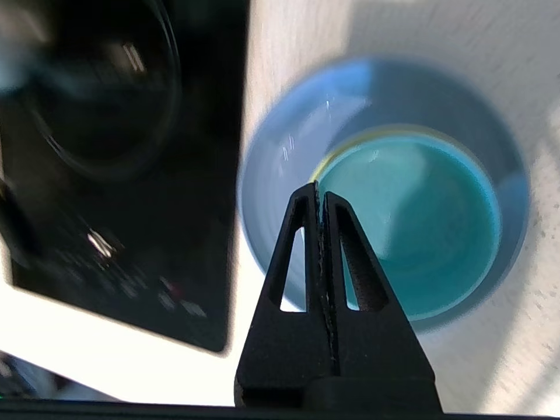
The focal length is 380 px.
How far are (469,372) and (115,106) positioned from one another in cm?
36.9

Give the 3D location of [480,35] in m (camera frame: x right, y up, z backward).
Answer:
(0.129, 0.112, -0.246)

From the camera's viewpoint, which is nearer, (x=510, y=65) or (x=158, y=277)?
(x=510, y=65)

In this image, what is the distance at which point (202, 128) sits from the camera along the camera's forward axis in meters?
0.32

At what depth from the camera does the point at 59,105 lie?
1.204 feet

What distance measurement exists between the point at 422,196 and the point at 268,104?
135 mm

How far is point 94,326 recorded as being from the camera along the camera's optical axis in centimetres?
41.9

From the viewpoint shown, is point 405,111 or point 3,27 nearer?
point 405,111

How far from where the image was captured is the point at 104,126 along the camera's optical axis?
0.35m

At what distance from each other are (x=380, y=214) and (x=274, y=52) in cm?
14.5

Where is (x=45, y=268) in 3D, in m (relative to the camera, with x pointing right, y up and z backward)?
(-0.260, -0.065, -0.422)

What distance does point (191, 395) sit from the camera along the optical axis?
0.39 m

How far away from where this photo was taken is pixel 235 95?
1.005 ft

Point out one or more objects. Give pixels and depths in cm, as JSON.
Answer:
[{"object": "plate", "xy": [279, 170], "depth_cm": 28.9}, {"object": "teal bowl", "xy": [419, 221], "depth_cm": 25.0}]

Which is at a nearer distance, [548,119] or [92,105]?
[548,119]

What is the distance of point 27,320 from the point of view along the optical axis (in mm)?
458

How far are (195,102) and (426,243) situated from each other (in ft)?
0.69

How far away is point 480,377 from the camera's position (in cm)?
28.5
